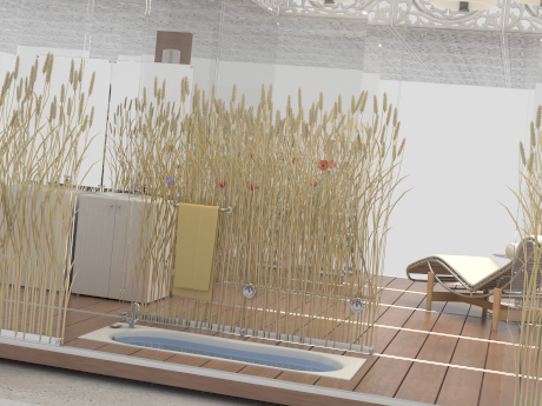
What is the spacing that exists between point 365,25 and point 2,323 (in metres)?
3.01

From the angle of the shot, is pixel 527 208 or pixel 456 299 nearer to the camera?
pixel 527 208

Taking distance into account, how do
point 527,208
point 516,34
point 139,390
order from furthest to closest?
1. point 516,34
2. point 139,390
3. point 527,208

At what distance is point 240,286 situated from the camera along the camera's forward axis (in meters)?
7.15

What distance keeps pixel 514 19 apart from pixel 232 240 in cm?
581

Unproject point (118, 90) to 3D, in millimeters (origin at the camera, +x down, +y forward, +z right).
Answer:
(-943, 8622, -1272)

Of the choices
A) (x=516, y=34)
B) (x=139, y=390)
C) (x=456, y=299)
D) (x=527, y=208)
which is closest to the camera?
(x=527, y=208)

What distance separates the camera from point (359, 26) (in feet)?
22.7

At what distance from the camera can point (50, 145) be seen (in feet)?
20.0

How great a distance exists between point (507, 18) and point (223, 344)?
20.7 feet

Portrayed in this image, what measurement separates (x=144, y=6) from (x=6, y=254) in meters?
3.13

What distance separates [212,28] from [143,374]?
2.49m

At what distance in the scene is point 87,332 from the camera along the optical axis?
6.68 metres

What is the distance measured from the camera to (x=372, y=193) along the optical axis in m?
6.94

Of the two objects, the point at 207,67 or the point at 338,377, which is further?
the point at 207,67

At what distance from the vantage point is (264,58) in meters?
7.08

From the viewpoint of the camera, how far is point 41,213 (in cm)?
612

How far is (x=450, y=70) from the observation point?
16.4 metres

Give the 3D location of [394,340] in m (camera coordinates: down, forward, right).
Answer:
(0.98, 7.62, 0.87)

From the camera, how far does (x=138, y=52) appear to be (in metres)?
8.60

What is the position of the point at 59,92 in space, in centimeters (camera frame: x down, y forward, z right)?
(-65, 608, -125)

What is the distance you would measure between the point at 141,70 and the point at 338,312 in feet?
7.07
